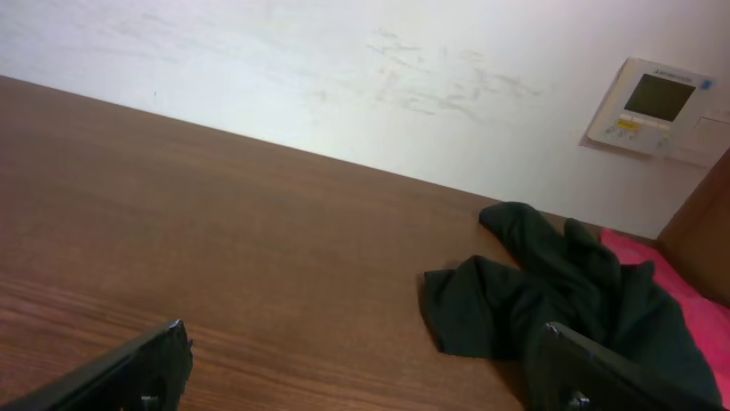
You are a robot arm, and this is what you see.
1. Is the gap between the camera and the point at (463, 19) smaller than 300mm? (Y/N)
N
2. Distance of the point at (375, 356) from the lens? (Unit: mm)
Roughly 306mm
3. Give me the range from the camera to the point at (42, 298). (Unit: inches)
Roughly 11.1in
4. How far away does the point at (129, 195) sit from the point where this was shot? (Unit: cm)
Roughly 41.8cm
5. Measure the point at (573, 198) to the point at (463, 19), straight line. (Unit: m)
Roughly 0.361m
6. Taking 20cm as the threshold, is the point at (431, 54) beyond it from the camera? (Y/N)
Y
